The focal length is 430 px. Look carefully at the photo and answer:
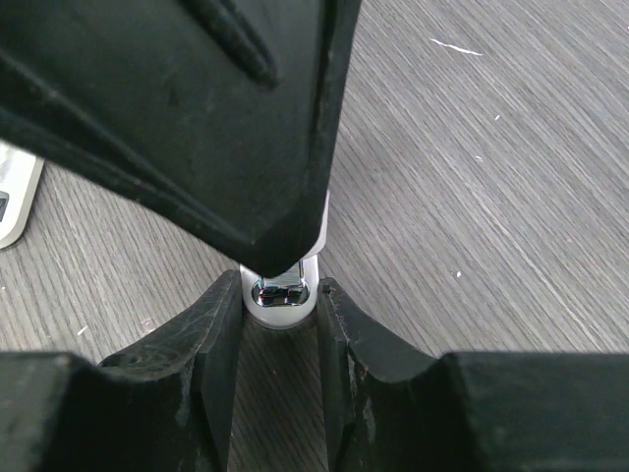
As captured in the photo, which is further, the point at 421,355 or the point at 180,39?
the point at 421,355

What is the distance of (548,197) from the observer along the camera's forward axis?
0.182 metres

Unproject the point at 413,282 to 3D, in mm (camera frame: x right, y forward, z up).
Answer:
(36, 160, -17)

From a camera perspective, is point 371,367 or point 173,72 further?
point 371,367

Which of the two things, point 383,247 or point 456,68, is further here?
point 456,68

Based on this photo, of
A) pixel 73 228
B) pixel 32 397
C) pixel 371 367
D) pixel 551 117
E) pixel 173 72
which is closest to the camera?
pixel 32 397

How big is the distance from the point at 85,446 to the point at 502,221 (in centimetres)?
17.0

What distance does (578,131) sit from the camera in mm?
197

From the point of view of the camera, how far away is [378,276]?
16.0 centimetres

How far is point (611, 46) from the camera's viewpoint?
0.219 meters

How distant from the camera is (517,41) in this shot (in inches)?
8.41

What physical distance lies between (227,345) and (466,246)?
0.107m

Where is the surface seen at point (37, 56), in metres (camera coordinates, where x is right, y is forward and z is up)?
(-0.029, 0.042, 0.019)

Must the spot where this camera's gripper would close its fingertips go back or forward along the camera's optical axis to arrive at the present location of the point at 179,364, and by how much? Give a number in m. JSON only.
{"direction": "back", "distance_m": 0.078}

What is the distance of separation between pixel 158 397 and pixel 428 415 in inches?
1.14

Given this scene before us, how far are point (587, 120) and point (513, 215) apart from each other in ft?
0.218

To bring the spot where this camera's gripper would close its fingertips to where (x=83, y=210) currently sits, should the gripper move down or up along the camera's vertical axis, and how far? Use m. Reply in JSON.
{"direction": "up", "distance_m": 0.027}

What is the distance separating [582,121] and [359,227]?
0.392 feet

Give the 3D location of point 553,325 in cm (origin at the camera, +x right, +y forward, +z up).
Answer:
(8.8, 16.1, -3.3)

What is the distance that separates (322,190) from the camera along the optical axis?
0.243 ft

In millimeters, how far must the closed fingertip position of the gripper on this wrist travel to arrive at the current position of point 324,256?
22

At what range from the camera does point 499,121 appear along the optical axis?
0.194 meters

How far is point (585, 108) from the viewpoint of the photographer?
0.202 meters

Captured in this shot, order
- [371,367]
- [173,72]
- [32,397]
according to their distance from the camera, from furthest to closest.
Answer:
1. [371,367]
2. [173,72]
3. [32,397]

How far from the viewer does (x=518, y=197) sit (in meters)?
0.180

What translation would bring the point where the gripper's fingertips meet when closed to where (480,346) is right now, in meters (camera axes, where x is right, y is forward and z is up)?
(0.071, 0.006, -0.022)

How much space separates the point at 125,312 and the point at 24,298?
1.41 inches
